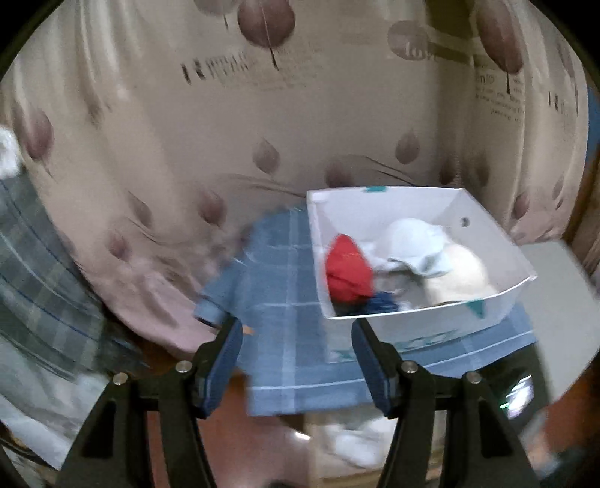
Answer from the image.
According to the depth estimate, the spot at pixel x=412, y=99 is 317 mm from the camera.
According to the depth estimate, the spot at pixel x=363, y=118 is 361 mm from the camera.
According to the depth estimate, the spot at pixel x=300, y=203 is 524 mm from the camera.
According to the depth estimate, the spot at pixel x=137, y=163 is 335 mm from the camera.
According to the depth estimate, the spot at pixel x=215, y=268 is 536 mm from the camera.
